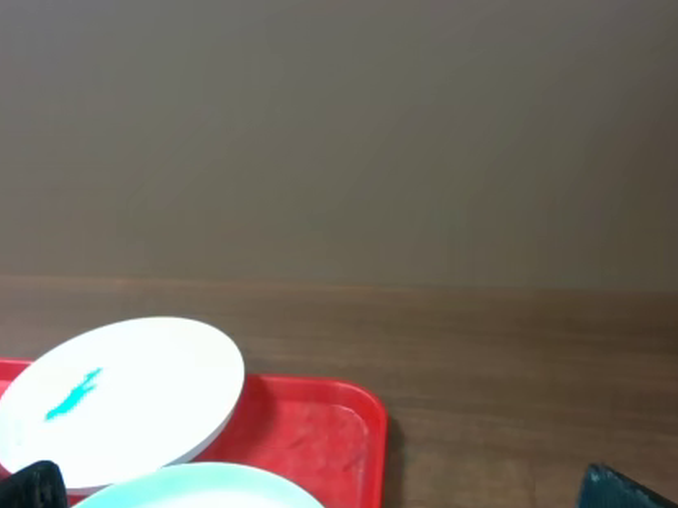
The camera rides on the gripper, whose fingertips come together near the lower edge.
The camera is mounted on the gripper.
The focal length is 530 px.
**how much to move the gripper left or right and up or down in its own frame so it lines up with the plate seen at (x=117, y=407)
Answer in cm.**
left 15.8 cm, down 17.6 cm

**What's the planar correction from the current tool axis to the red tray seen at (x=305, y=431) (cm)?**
left 1.3 cm, down 17.5 cm

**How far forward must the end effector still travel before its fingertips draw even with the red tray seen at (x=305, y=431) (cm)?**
around 23.1 cm

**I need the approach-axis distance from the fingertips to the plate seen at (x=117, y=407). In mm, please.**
around 259 mm

